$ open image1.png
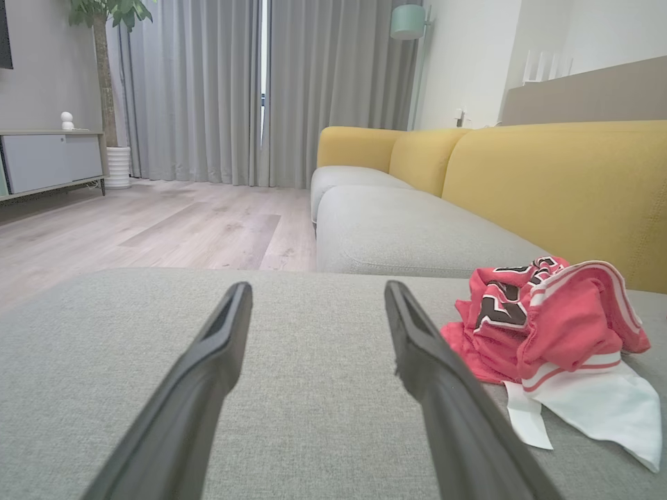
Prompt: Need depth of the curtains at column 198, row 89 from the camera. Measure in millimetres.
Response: 3464 mm from the camera.

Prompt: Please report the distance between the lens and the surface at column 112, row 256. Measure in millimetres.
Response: 1467 mm from the camera.

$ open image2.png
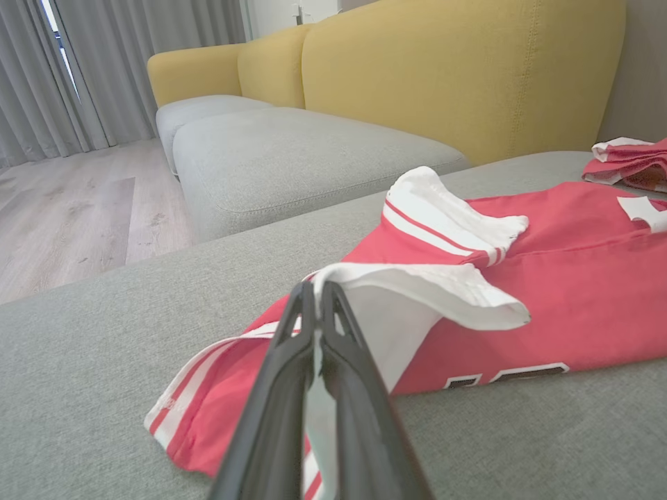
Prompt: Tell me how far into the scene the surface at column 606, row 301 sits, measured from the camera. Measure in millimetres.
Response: The surface at column 606, row 301 sits about 215 mm away.

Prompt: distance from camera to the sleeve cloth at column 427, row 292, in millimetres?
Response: Looks like 132 mm.

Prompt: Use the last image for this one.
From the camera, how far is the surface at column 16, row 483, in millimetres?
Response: The depth is 144 mm.

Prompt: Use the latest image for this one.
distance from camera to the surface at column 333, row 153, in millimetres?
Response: 691 mm or so.

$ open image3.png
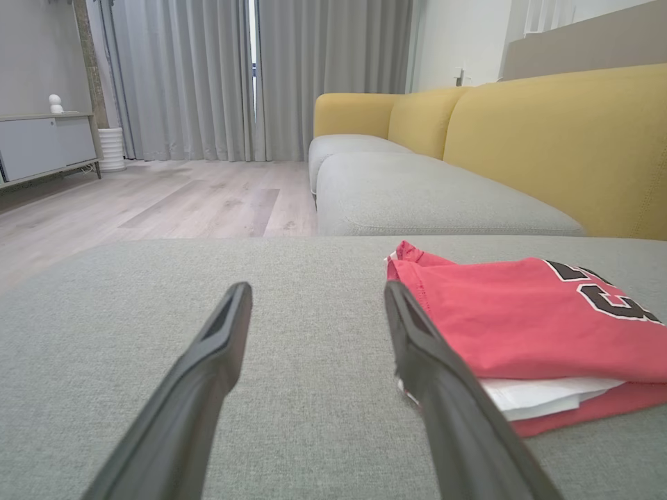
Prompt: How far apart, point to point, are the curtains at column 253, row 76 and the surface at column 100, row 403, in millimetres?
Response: Around 3794 mm, point to point.

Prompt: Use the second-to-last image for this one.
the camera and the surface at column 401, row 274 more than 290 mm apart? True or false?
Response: false

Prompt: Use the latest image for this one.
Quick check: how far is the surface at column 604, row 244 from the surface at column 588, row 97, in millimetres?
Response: ~523 mm

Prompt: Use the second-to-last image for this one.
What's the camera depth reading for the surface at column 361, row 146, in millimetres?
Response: The depth is 713 mm.

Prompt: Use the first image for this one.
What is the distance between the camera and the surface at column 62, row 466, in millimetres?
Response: The depth is 188 mm.

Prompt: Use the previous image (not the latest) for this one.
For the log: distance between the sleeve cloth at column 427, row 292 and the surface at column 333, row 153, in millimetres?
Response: It's about 599 mm.

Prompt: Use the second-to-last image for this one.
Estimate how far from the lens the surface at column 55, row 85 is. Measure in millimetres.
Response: 2678 mm, roughly.

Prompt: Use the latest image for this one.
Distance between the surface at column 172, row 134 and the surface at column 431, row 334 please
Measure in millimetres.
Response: They're about 4082 mm apart.

